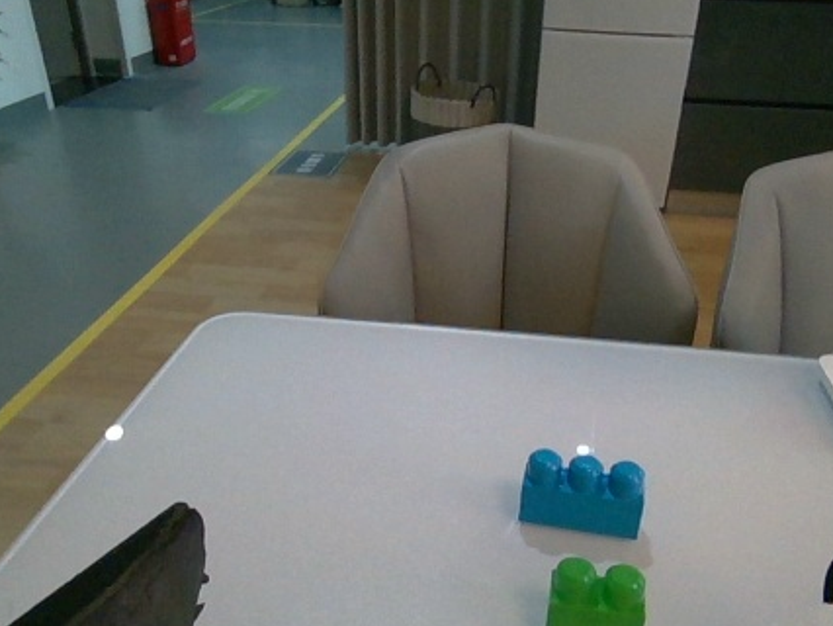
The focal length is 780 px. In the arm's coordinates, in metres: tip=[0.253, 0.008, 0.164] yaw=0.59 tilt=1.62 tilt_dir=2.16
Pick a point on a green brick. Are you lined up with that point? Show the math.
Green brick: at (597, 603)
Where the gripper would land if it went straight down: below the picture
Gap right in the picture ≈ 0.097 m
Gap up in the picture ≈ 0.297 m
Picture right, in the arm's axes = (cos(yaw), sin(yaw)) = (cos(0.59), sin(0.59)) = (0.831, 0.556)
Picture up, in the arm's axes = (-sin(yaw), cos(yaw)) = (-0.556, 0.831)
Move = gap right × picture right + gap up × picture up = 0.097 × (0.831, 0.556) + 0.297 × (-0.556, 0.831) = (-0.085, 0.301) m
Goal = tip + move = (0.253, 0.008) + (-0.085, 0.301) = (0.168, 0.309) m
Length of the move = √((-0.085)² + 0.301²) = 0.313 m
Lined up (within 0.02 m)? 0.313 ≥ 0.02, so no
